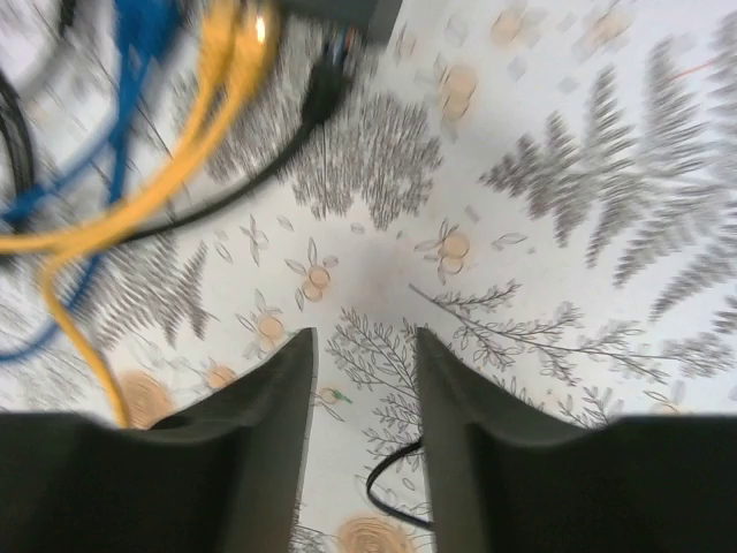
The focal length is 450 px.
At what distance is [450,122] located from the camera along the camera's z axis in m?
0.169

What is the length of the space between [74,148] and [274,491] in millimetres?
211

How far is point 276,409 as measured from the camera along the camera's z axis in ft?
0.281

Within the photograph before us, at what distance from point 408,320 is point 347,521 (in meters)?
0.118

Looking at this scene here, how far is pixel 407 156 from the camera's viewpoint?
0.176 metres

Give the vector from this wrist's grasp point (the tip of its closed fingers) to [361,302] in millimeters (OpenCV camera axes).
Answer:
(-2, -10, 49)

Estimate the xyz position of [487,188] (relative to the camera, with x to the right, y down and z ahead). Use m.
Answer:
(0.045, -0.035, 0.171)

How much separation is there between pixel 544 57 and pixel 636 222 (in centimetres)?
6.7

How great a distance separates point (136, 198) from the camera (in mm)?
190

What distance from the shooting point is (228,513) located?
61 millimetres

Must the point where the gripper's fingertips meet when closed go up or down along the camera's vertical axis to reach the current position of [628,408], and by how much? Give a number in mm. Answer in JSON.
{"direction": "down", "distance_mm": 31}

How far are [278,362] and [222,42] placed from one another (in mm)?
126

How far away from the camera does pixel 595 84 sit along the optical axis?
0.501 ft

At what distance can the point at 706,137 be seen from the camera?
0.148m

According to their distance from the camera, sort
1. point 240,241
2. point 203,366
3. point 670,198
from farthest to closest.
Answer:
1. point 203,366
2. point 240,241
3. point 670,198

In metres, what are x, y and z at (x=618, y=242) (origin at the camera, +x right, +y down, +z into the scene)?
(0.091, -0.014, 0.164)

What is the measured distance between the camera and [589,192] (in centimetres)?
16.2

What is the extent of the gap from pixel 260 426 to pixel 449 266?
12.4 centimetres

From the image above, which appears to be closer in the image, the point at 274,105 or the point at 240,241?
the point at 274,105

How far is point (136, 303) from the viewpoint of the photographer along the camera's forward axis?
0.233 meters

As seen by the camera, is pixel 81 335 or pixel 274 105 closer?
pixel 274 105

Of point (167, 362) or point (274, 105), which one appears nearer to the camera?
point (274, 105)

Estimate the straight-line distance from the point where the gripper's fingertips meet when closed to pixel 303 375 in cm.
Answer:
3.7

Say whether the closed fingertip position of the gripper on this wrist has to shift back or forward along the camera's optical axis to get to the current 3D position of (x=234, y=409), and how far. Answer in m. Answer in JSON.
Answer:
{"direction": "back", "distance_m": 0.068}

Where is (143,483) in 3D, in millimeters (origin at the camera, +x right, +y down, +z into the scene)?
(-22, 19, 43)

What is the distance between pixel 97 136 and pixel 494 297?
0.197 metres

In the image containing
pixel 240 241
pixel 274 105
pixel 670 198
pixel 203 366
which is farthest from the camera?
pixel 203 366
